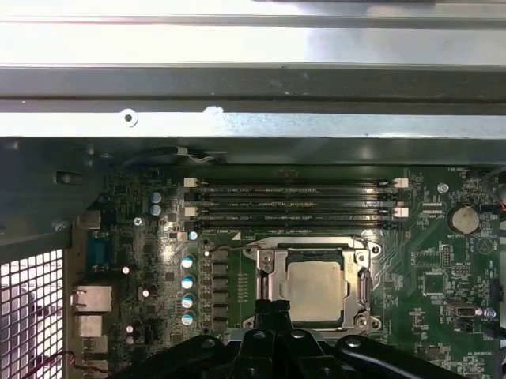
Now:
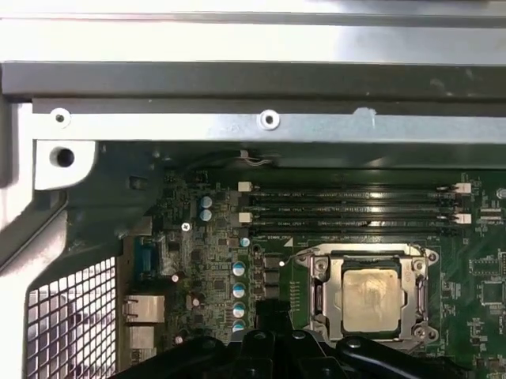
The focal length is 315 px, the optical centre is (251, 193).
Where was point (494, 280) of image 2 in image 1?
[435, 272]
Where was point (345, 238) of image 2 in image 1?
[291, 231]
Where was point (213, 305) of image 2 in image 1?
[165, 296]
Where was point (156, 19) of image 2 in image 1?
[114, 22]
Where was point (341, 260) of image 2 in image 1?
[285, 253]
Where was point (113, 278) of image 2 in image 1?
[60, 269]
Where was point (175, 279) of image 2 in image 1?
[126, 271]
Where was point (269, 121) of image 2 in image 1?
[129, 119]
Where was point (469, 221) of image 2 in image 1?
[406, 214]
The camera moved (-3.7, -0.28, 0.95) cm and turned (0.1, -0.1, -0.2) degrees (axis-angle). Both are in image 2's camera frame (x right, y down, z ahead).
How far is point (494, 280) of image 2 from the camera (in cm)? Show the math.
Same point in image 1: (435, 272)
Lens distortion: small
Corrected for the turn = (435, 272) rotated by (-0.1, 0.1, 0.2) degrees = (436, 273)
Disparity in x = 436 - 494 = -58 px
Pixels from centre = 436 - 251 = 185 px
Depth = (focal length * move right - pixels from centre * move ahead) / disparity = (315 * (-3.7) - 185 * 0.95) / (-58) = (-1165.5 - 175.75) / (-58) = -1341.25 / (-58) = 23.1 cm
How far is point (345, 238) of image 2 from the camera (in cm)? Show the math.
Same point in image 1: (291, 231)
Lens distortion: small
Corrected for the turn = (291, 231) rotated by (-0.1, 0.1, 0.2) degrees = (291, 232)
Disparity in x = 291 - 345 = -54 px
Pixels from centre = 291 - 251 = 40 px
Depth = (focal length * move right - pixels from centre * move ahead) / disparity = (315 * (-3.7) - 40 * 0.95) / (-54) = (-1165.5 - 38) / (-54) = -1203.5 / (-54) = 22.3 cm
